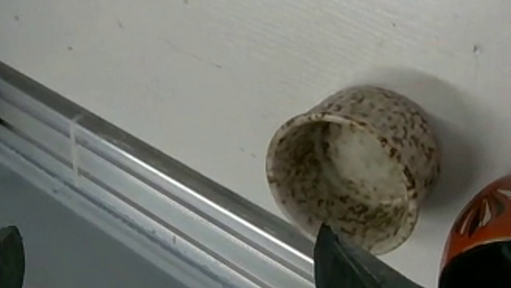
> If the cup at 353,162 swapped spots with whatever lies at the centre of the frame, would the centre item head left or right?
right
> Judged from the camera's view, is the sentence 'the cup at 353,162 is not on the gripper's right' true or false?
false
